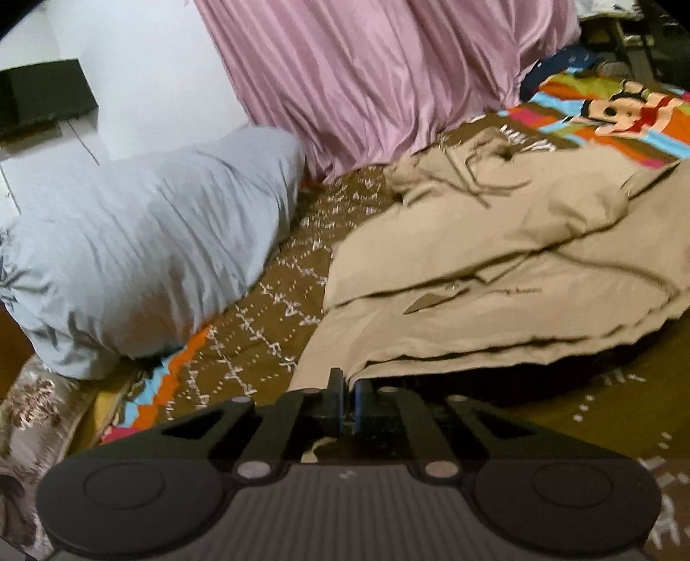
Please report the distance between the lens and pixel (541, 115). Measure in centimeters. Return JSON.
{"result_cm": 72.6}
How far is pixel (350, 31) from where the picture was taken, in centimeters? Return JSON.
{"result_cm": 83.8}
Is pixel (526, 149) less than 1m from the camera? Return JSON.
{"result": true}
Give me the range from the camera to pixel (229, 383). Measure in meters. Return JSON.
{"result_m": 0.430}
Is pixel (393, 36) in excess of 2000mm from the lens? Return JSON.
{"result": false}
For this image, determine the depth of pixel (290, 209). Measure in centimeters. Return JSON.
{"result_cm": 82.1}
